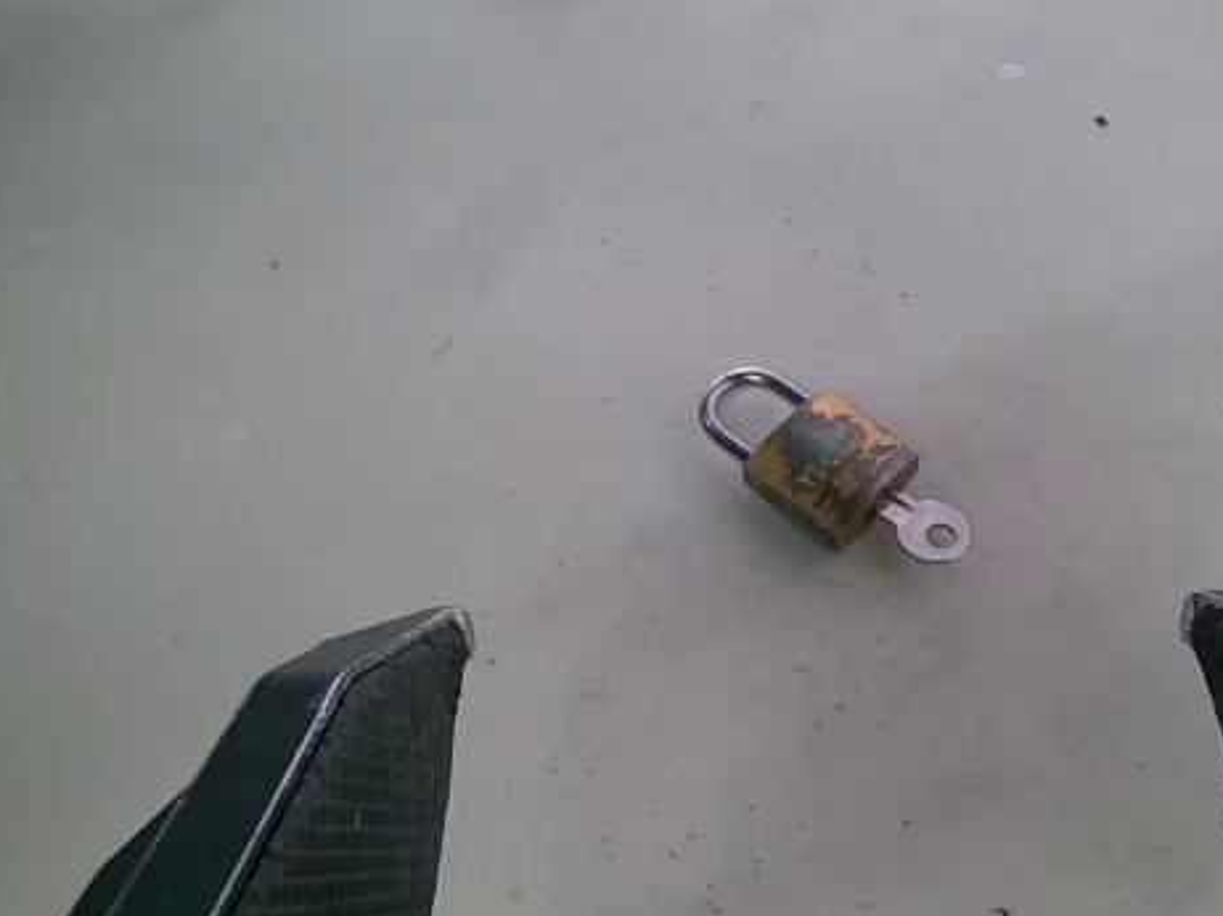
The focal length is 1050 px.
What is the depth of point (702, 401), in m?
0.21
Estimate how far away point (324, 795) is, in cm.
6.9
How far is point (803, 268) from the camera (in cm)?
22.4
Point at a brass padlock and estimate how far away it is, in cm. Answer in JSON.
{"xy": [827, 464], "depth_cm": 18.9}
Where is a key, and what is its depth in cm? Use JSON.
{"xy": [925, 528], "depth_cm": 18.8}
